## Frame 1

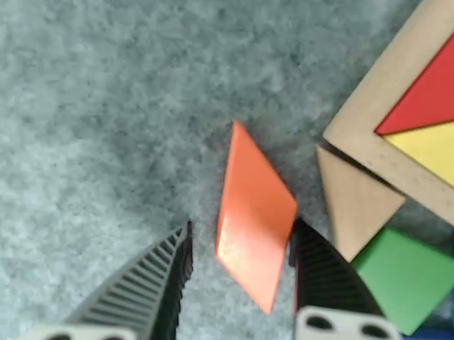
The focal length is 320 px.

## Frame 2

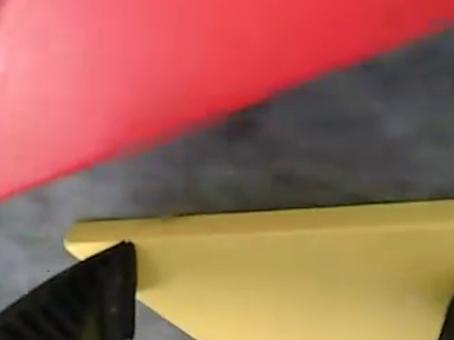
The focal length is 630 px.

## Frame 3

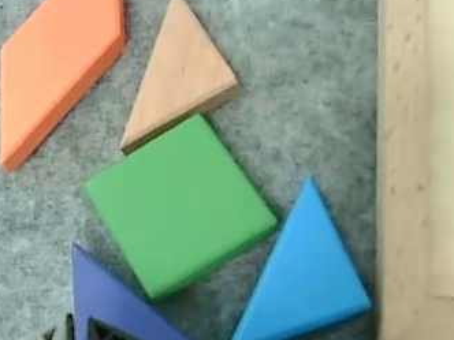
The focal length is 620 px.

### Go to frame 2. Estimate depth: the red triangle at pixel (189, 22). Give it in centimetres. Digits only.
9.9

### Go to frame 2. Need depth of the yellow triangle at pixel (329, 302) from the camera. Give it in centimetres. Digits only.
12.8

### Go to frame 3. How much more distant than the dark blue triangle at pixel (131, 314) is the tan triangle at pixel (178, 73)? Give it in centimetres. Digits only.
3.0

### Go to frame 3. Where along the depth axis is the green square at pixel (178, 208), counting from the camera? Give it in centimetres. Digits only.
14.8

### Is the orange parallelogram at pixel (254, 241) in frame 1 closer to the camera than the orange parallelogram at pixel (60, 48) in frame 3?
yes

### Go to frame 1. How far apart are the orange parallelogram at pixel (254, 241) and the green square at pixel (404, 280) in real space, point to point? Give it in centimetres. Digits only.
5.5

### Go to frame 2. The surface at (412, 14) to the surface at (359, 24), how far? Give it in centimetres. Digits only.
0.8

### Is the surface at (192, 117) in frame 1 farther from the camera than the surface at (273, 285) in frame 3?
no

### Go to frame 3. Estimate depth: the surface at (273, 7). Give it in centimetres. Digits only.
17.8

